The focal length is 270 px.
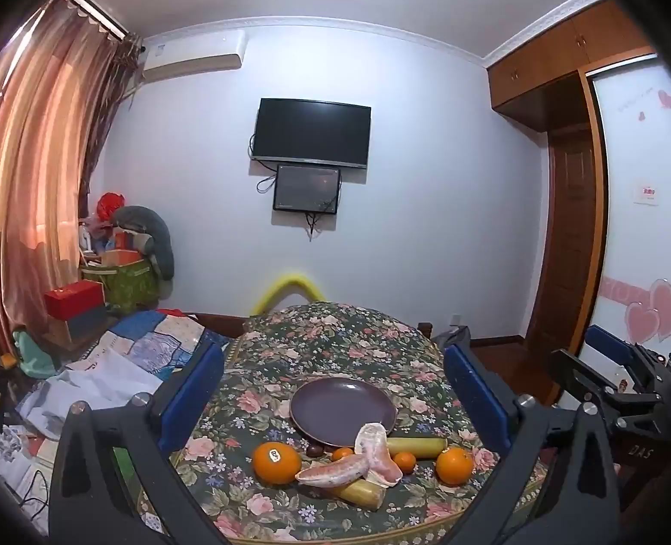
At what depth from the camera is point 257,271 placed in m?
1.70

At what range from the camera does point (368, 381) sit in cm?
56.9

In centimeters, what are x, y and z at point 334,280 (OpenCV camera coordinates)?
(-0.6, 5.6, 177.2)

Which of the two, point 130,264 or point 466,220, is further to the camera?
point 466,220

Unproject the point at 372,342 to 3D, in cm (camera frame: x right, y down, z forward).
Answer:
(11.7, 22.1, 81.3)

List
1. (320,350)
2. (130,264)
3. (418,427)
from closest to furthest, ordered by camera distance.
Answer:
(418,427), (320,350), (130,264)

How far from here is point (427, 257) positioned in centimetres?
181.0

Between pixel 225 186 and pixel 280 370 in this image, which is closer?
pixel 280 370

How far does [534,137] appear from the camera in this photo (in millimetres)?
1706

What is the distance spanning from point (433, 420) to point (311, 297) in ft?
4.51

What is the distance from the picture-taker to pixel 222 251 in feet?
5.39

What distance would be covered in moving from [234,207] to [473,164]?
5.791 feet

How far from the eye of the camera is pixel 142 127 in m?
1.38

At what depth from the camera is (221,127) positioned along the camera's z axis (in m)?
1.47

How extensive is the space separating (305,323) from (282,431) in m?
0.50

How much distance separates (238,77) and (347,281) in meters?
1.67

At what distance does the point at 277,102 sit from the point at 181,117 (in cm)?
73.0

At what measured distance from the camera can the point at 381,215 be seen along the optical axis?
1713 millimetres

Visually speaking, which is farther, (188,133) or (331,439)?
(188,133)

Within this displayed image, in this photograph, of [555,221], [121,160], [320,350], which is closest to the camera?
[320,350]

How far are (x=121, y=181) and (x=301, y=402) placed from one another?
2072 mm

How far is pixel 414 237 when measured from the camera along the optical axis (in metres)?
1.77

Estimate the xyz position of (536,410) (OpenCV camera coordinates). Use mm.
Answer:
(63, 44, 57)
